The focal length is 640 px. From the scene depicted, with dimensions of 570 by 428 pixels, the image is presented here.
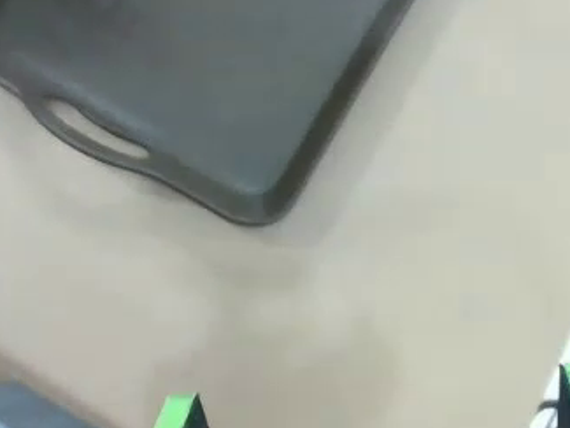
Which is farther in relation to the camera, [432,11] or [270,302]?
[432,11]

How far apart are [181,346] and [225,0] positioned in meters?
0.247

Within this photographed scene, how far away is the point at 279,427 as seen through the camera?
1.354 feet

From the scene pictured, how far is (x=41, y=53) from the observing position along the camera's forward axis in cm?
43.8

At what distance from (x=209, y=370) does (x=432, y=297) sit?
160 mm

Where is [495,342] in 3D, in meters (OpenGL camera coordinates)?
(0.148, -0.091, -0.426)

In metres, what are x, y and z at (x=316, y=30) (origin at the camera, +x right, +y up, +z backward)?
(0.022, 0.132, -0.448)

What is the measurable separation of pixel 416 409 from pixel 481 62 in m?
0.258

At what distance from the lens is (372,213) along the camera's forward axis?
436 mm

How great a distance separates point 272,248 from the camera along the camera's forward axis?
42.9cm

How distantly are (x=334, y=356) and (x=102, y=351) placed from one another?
6.19 inches

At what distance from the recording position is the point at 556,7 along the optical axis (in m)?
0.465

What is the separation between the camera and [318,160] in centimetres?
40.9

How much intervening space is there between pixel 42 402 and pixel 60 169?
0.527 ft

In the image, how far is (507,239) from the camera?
0.437m

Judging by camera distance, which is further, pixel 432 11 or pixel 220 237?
pixel 432 11

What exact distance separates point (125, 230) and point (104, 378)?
0.102 m

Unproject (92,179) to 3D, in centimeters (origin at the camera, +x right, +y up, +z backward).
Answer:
(-13.4, 2.4, -43.1)

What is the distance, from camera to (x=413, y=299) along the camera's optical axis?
0.428 meters

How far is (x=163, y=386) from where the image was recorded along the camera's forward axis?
414mm
